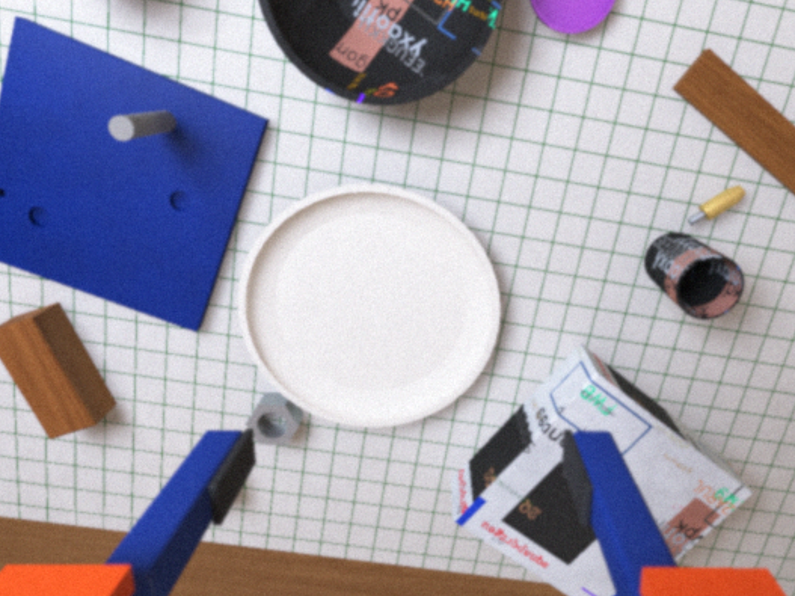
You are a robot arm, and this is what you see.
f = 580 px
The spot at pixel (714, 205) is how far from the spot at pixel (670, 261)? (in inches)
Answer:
2 inches.
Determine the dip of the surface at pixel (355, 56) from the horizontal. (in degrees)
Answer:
41°.
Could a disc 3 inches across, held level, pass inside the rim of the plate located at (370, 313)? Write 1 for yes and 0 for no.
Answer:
1
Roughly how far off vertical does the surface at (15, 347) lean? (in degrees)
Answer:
90°.
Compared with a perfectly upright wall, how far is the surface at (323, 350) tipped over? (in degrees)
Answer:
90°.
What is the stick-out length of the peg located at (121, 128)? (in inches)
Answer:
2 inches.
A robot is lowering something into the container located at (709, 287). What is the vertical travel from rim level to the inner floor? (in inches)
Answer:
2 inches.
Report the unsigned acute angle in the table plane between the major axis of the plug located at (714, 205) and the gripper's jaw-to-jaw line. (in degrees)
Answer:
34°.
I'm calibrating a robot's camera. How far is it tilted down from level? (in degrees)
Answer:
69°.
